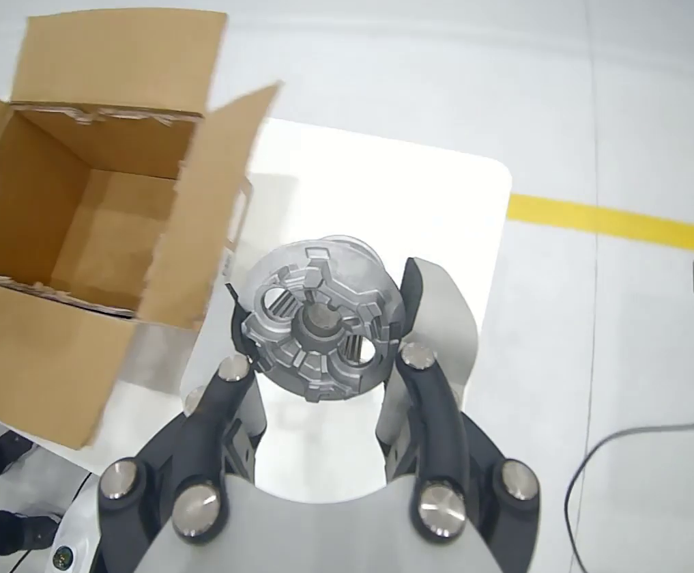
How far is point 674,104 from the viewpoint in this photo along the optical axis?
3.705ft

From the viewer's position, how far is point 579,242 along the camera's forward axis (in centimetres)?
102.2

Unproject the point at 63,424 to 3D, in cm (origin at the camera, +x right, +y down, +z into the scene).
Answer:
(-24.4, 12.0, 26.9)

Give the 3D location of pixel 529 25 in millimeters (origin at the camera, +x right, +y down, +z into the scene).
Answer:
(744, -1053, 1252)

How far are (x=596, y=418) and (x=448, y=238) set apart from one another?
2.692 feet

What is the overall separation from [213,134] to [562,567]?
121.6cm

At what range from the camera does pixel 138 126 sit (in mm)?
376

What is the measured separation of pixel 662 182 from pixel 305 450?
1.417 m

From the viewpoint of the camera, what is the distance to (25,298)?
0.316 meters

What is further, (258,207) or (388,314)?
(258,207)

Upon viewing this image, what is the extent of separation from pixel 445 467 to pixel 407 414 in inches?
0.75

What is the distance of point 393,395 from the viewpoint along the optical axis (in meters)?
0.089

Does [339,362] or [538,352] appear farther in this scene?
[538,352]

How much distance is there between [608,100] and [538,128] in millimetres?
306

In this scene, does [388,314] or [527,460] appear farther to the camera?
[527,460]

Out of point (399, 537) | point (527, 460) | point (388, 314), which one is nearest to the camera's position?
point (399, 537)

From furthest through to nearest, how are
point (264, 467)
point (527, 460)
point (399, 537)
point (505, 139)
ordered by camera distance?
point (505, 139) > point (527, 460) > point (264, 467) > point (399, 537)

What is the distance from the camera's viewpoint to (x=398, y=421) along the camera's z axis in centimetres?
9.0

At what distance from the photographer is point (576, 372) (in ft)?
3.071

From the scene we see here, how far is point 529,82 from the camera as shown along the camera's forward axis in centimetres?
119.4

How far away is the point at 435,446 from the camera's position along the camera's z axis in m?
0.070

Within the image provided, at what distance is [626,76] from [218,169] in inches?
64.22

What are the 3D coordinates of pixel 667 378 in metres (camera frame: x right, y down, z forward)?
(0.911, 0.266, 0.921)
